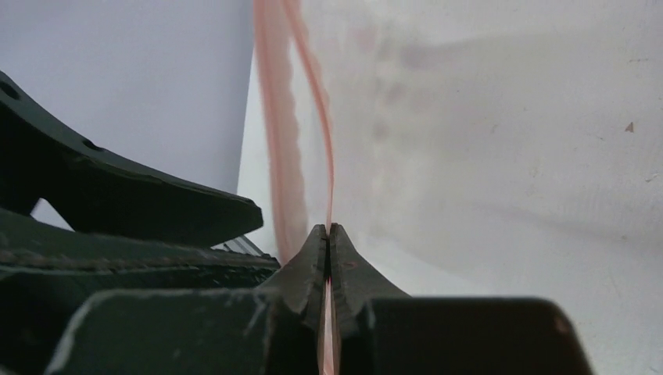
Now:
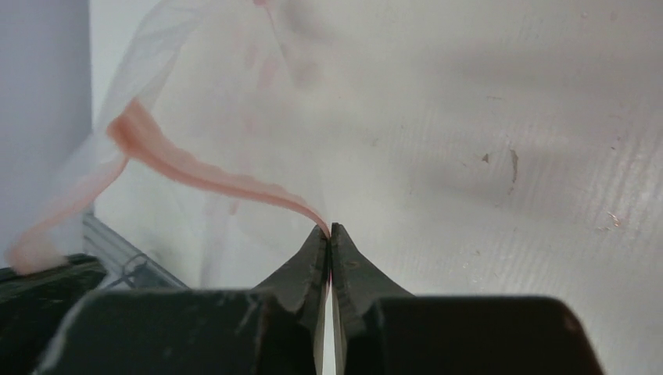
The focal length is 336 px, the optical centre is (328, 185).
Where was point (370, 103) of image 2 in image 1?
[490, 91]
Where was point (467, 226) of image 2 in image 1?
[608, 208]
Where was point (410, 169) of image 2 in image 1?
[534, 150]
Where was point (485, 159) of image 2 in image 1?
[629, 129]
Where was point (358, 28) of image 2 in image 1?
[479, 24]
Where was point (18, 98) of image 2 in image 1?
[199, 127]
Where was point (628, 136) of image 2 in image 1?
out of view
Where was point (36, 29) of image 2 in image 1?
[217, 77]
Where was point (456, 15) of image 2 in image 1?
out of view
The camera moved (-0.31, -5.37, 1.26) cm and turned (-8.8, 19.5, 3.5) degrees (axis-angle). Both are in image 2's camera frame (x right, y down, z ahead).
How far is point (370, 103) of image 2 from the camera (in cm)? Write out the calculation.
Match in image 1: (490, 91)
Lens distortion: small
Without the rotation = (490, 91) rotated by (8.8, -19.5, -3.5) degrees = (363, 38)
Shift in y = 38 − 103 = -65 px
Pixels from centre = 38 − 185 = -147 px
Depth = (focal length × move down − pixels from centre × move ahead) ÷ shift = (336 × (-5.37) − (-147) × 1.26) ÷ (-65) = (-1804.32 − (-185.22)) ÷ (-65) = -1619.1 ÷ (-65) = 24.9 cm
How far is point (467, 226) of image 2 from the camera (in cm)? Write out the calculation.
Match in image 1: (608, 208)
Lens distortion: too large to triangulate
Depth ≈ 21.7 cm
